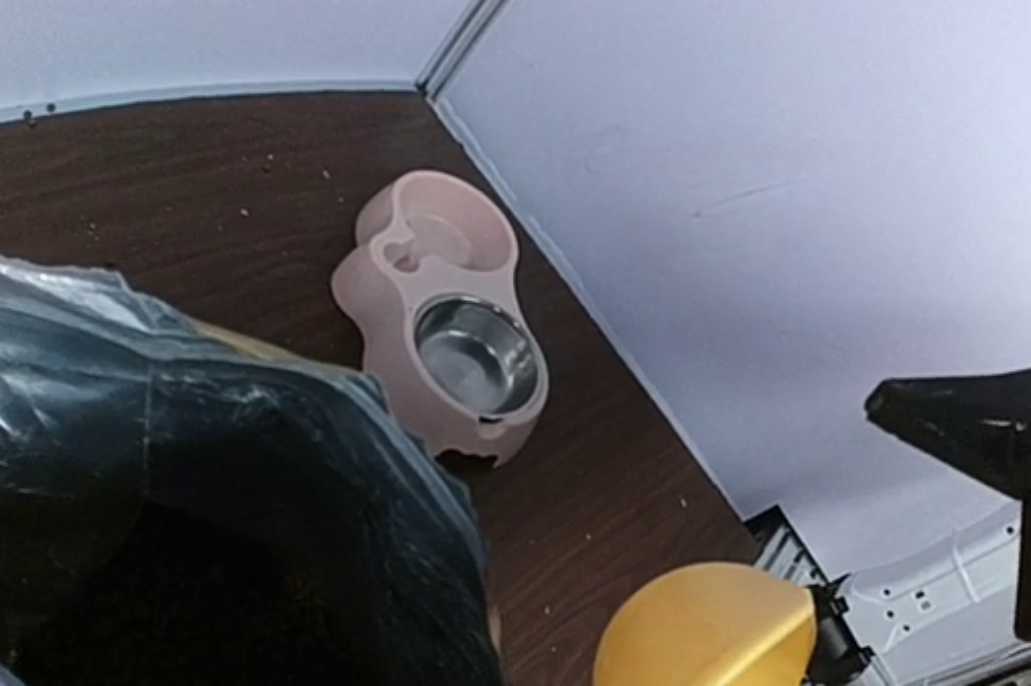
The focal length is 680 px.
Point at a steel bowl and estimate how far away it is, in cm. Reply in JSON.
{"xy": [477, 352], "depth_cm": 58.6}
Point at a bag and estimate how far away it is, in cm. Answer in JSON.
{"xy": [134, 467], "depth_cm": 15.0}
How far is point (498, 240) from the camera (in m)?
0.649
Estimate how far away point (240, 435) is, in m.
0.163
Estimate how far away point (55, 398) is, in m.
0.123
